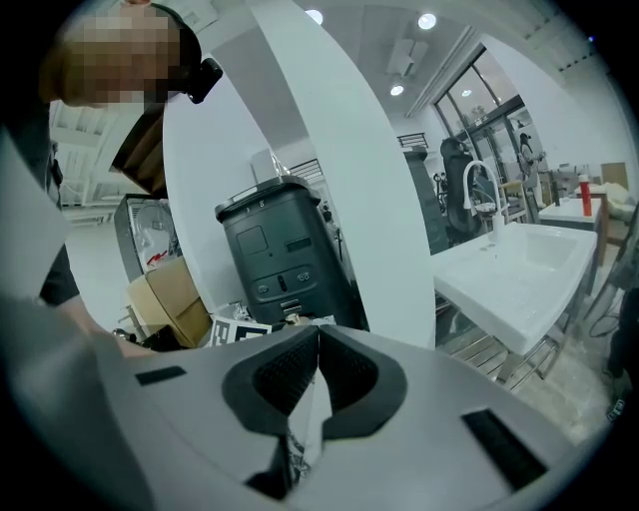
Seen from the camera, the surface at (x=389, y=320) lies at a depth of 0.394 m.
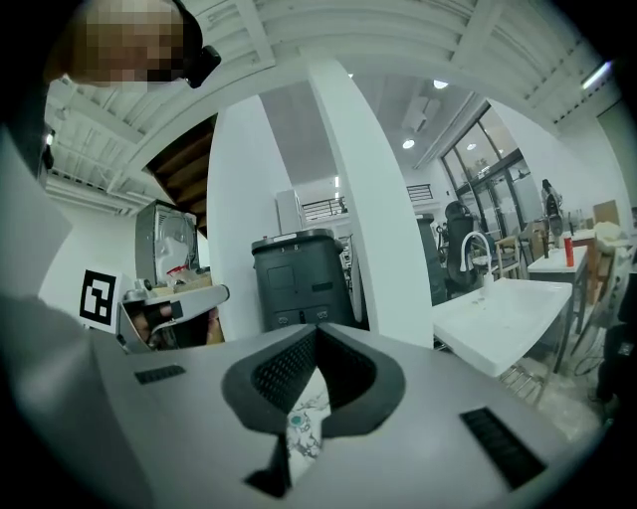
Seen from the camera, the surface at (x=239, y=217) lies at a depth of 1.052 m.
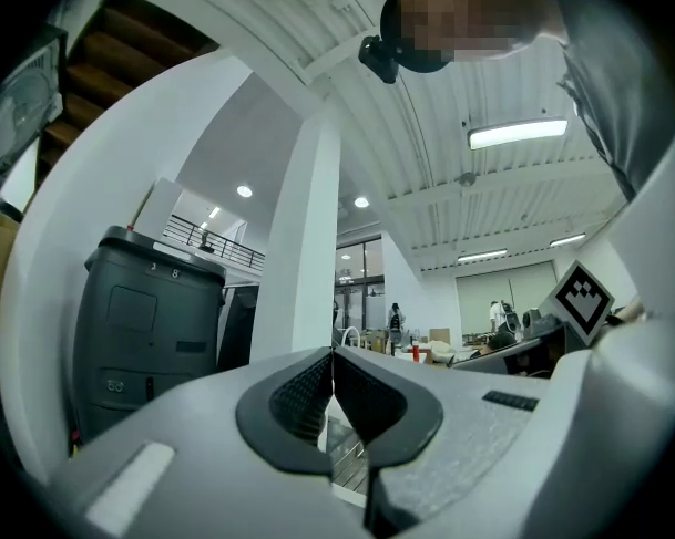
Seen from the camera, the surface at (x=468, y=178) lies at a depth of 1.351 m.
